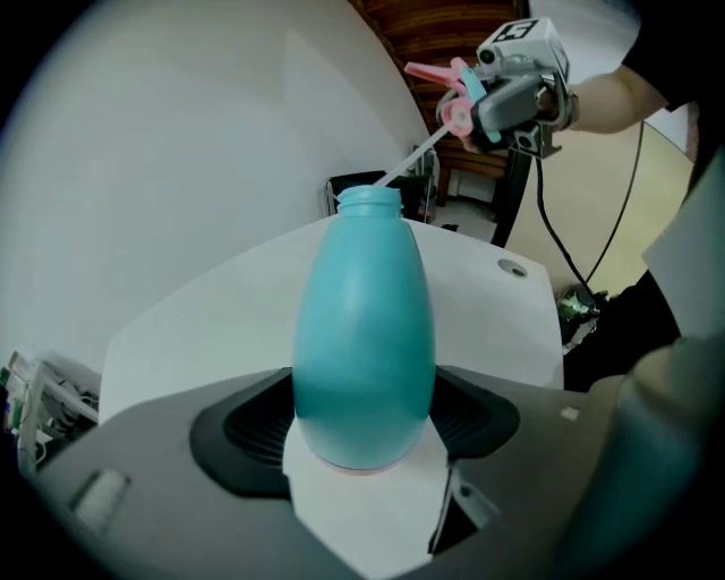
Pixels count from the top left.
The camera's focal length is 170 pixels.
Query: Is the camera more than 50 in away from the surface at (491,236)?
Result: yes
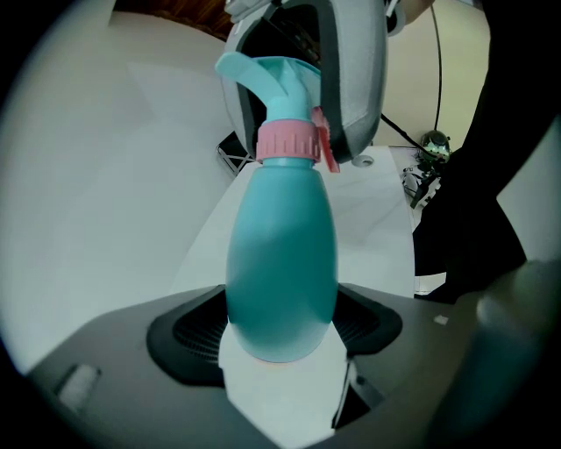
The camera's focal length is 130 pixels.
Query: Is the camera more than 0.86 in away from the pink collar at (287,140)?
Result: yes
